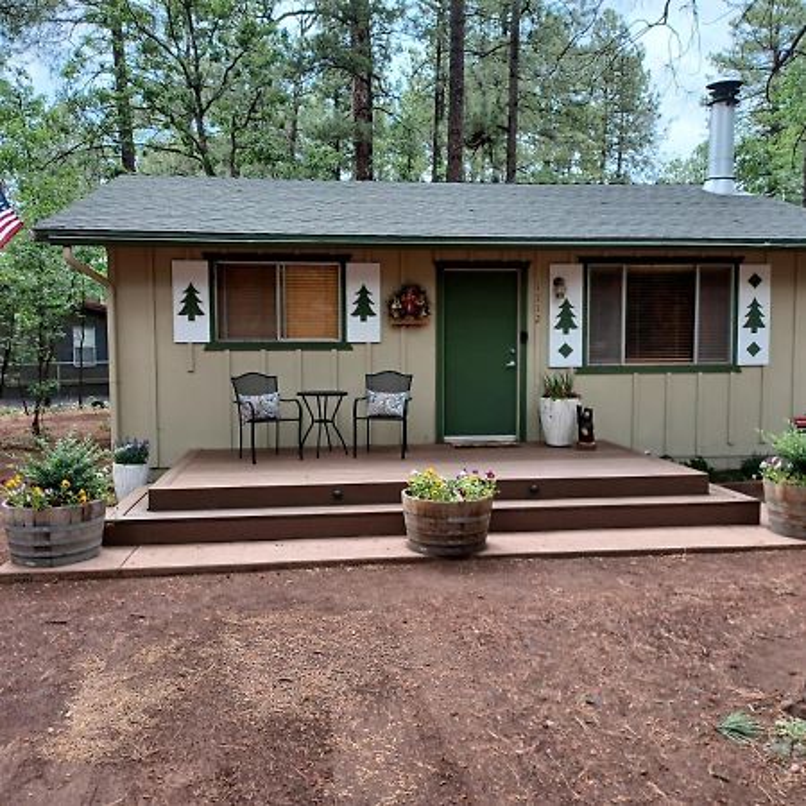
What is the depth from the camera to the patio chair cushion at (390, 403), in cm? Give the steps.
Opposite edges: (366, 397), (409, 398)
True size across the line of sight ≈ 36.6 cm
Size in the image = √((409 − 366)² + (398 − 397)²) = 43 px
Focal length ≈ 740 px
Depth = focal length × true size / size in the image = 740 × 36.6 / 43 = 629.9 cm
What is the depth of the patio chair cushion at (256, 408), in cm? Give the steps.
Opposite edges: (239, 406), (279, 406)
True size across the line of sight ≈ 32.9 cm
Size in the image = 279 − 239 = 40 px
Depth = focal length × true size / size in the image = 740 × 32.9 / 40 = 608.6 cm
